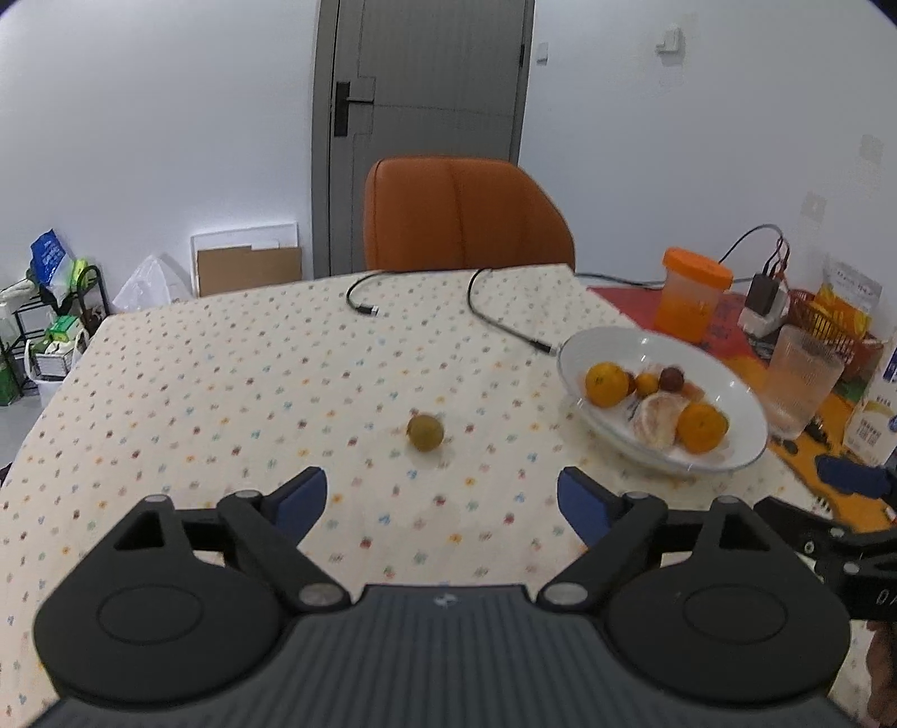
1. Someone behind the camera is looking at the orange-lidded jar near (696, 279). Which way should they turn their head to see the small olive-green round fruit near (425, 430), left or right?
Left
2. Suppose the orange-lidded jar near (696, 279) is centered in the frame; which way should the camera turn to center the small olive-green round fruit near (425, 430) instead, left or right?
Left
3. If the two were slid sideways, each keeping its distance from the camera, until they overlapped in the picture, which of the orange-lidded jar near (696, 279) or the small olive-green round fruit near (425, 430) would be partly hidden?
The orange-lidded jar
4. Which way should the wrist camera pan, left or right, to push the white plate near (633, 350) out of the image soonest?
Left
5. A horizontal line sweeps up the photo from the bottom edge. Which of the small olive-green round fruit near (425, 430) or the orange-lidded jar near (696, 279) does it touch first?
The small olive-green round fruit
